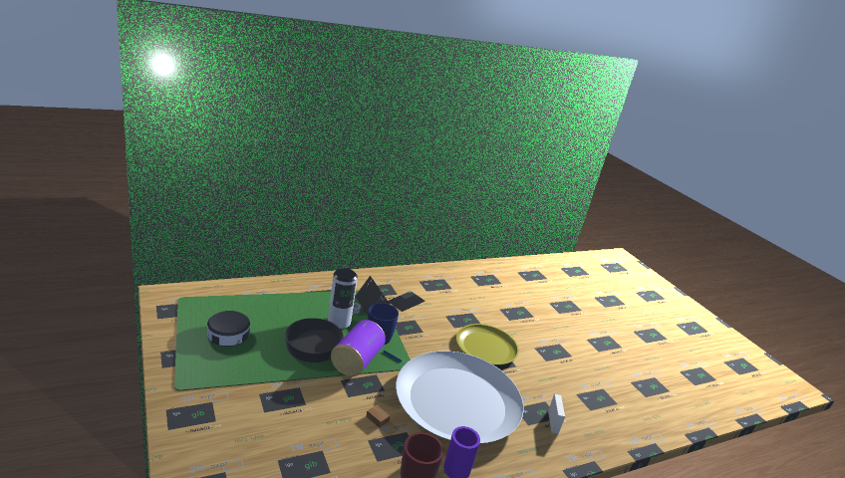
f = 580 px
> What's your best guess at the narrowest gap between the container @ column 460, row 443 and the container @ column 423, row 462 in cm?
1.6
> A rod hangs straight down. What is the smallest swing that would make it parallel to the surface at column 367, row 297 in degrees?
29
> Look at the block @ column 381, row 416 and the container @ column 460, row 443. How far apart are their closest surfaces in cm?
13.1
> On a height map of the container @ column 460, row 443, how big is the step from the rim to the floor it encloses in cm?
7.5
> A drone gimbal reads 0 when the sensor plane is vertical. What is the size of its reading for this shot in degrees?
27
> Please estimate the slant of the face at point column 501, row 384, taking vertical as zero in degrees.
60
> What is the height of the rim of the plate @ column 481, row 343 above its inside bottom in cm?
1.0
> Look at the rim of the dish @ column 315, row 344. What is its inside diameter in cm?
11.7
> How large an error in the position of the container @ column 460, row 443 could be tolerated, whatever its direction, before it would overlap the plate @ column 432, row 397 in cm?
1.1
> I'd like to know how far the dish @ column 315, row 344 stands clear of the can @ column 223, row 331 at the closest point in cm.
7.6
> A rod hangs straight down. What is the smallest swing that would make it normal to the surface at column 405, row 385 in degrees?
30
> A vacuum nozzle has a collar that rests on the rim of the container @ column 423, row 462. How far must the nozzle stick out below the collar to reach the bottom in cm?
6.0
